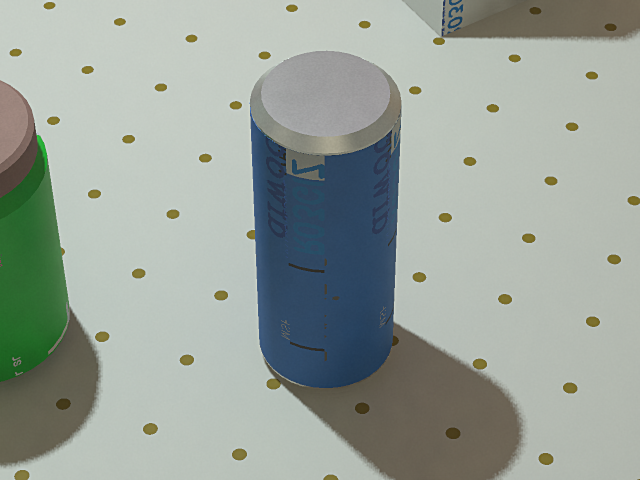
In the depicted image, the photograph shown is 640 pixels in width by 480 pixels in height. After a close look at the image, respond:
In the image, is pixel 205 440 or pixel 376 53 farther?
pixel 376 53

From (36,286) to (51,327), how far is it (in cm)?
2.8

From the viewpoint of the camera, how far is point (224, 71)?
86.6 centimetres

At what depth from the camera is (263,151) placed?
25.74 inches

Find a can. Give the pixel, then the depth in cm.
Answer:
(325,216), 66.1 cm

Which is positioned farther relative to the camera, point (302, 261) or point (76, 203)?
point (76, 203)

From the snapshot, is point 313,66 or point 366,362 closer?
point 313,66

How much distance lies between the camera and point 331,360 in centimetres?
71.7

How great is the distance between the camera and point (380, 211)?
26.43 inches

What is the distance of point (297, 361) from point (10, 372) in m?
0.11

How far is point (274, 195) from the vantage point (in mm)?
664

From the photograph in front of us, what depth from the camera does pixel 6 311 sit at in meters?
0.70

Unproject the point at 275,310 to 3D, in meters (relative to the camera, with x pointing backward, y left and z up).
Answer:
(-0.709, 0.017, -0.027)

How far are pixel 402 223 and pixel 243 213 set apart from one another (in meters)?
0.07

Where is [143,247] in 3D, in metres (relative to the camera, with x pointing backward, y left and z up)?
(-0.789, 0.074, -0.003)

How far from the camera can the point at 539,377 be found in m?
0.74

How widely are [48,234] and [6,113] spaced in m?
0.05

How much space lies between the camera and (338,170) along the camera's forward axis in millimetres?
645
